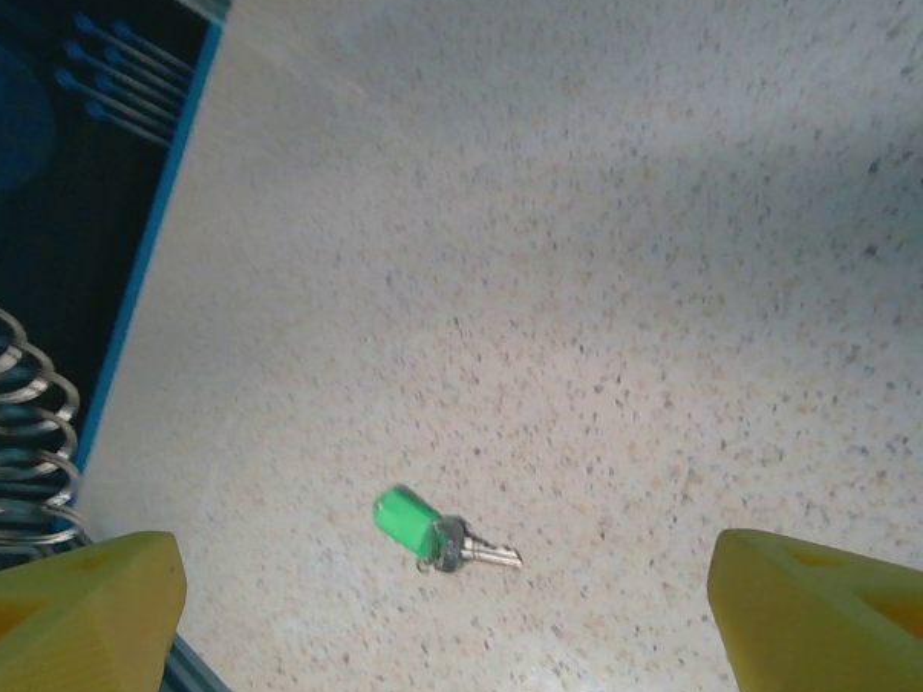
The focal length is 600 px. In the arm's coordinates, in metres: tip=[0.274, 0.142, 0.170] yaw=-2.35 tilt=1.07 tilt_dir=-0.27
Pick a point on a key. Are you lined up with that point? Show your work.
Key: pixel (461, 547)
Where the gripper would land if it went straight down: (758, 579)
Offset right in the image ≈ -0.129 m
Offset up in the image ≈ 0.018 m
Image right, in the arm's axes = (cos(yaw), sin(yaw)) = (cos(-2.35), sin(-2.35)) = (-0.703, -0.711)
Image up, in the arm's axes = (-sin(yaw), cos(yaw)) = (0.711, -0.703)
Move = offset right × image right + offset up × image up = -0.129 × (-0.703, -0.711) + 0.018 × (0.711, -0.703) = (0.103, 0.079) m
Target = tip + move = (0.274, 0.142) + (0.103, 0.079) = (0.377, 0.221) m
Length of the move = √(0.103² + 0.079²) = 0.130 m
Lined up (within 0.02 m)? 0.130 ≥ 0.02, so no
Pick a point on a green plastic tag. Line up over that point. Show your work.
Green plastic tag: pixel (400, 515)
Where the gripper would land if it went straight down: (758, 579)
Offset right in the image ≈ -0.167 m
Offset up in the image ≈ 0.035 m
Image right, in the arm's axes = (cos(yaw), sin(yaw)) = (cos(-2.35), sin(-2.35)) = (-0.703, -0.711)
Image up, in the arm's axes = (-sin(yaw), cos(yaw)) = (0.711, -0.703)
Move = offset right × image right + offset up × image up = -0.167 × (-0.703, -0.711) + 0.035 × (0.711, -0.703) = (0.142, 0.094) m
Target = tip + move = (0.274, 0.142) + (0.142, 0.094) = (0.416, 0.236) m
Length of the move = √(0.142² + 0.094²) = 0.170 m
Lined up to begin with (within 0.02 m)? 0.170 ≥ 0.02, so no
